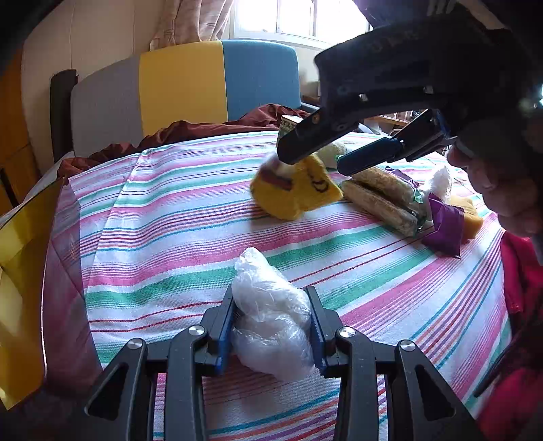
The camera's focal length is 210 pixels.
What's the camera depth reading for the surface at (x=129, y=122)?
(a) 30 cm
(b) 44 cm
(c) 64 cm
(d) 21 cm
(c)
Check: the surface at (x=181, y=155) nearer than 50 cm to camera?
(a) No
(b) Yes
(b)
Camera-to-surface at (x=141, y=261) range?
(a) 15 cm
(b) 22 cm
(a)
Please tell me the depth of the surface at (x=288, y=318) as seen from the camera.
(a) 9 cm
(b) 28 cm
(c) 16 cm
(a)
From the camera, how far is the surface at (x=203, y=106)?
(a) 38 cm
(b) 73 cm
(b)
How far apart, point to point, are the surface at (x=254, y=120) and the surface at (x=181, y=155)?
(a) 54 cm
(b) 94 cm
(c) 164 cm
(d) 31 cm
(d)
